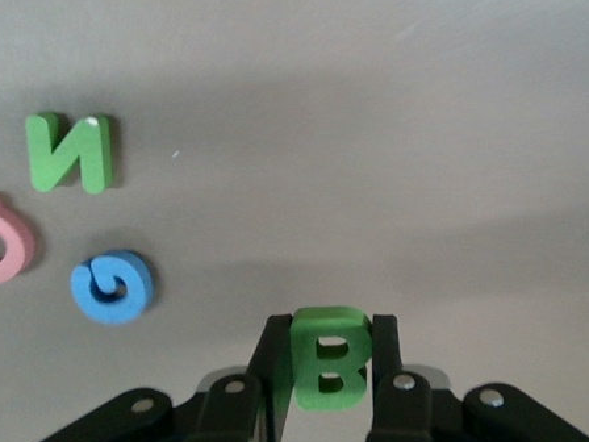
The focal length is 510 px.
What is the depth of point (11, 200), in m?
0.213
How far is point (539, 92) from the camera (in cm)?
20.8
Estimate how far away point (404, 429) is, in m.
0.095
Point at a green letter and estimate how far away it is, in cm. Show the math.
Position in the image: (86, 145)
Endpoints: (29, 152), (111, 152)
Apparent size = 111 - 29 = 82 px
Real size ≈ 3.1 cm
Depth = focal length * real size / apparent size = 510 * 3.1 / 82 = 19.3 cm
